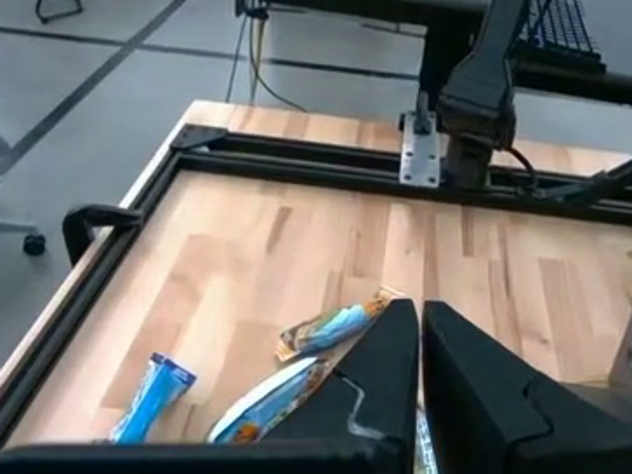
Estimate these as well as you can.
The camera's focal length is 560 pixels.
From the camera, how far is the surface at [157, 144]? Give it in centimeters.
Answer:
That's 228.2 cm.
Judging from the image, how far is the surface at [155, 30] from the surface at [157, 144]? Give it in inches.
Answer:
Somewhere around 44.8 in.
